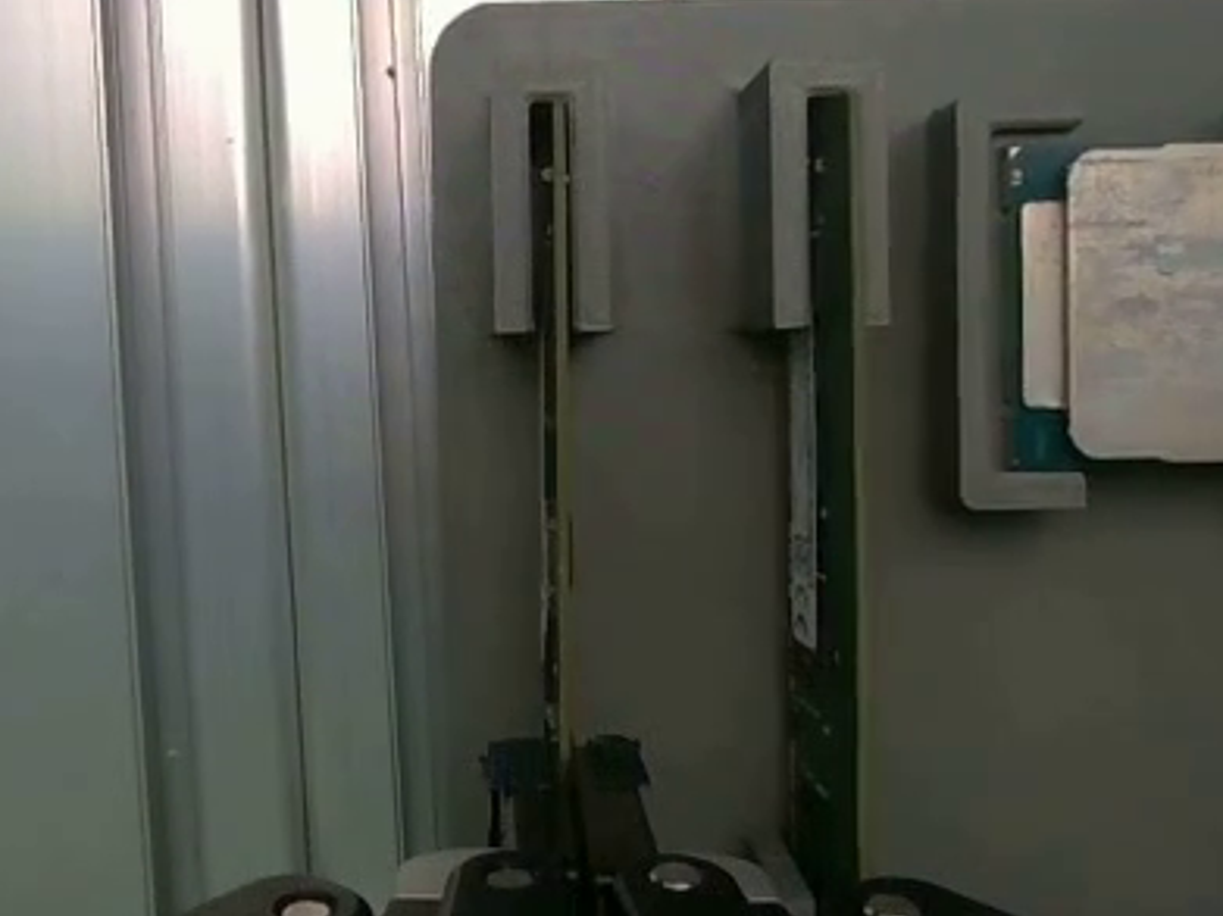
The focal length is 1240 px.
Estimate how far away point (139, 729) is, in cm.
19.2
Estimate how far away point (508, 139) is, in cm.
16.7
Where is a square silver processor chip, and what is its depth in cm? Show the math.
Location: (1221, 261)
Edge pixels: (1219, 145), (1219, 461)
Size in the image = 461 - 145 = 316 px
Actual size: about 4.3 cm
Depth = focal length * actual size / size in the image = 1240 * 4.3 / 316 = 16.9 cm
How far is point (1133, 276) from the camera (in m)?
0.167
